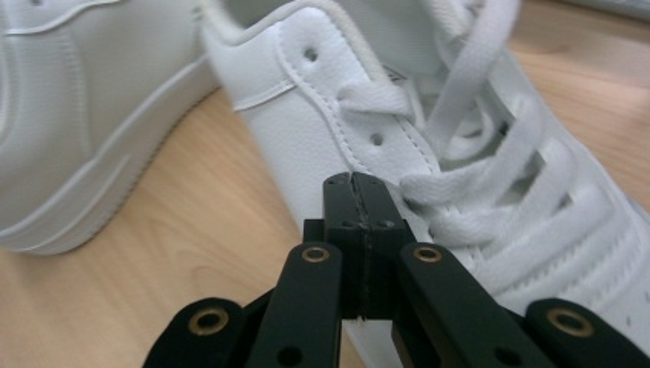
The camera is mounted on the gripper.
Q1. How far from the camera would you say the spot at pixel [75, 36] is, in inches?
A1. Along the camera's viewing axis, the spot at pixel [75, 36] is 6.1 in out.

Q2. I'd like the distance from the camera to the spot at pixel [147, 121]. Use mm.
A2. The camera sees the spot at pixel [147, 121] at a depth of 202 mm.

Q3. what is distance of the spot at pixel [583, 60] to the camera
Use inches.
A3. The camera sees the spot at pixel [583, 60] at a depth of 7.2 in.

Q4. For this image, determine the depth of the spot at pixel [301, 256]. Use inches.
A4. The distance between the lens and the spot at pixel [301, 256] is 2.8 in.

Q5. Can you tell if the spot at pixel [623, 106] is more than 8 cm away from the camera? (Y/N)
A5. Y.

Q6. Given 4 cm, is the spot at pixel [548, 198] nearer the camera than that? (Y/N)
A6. N.

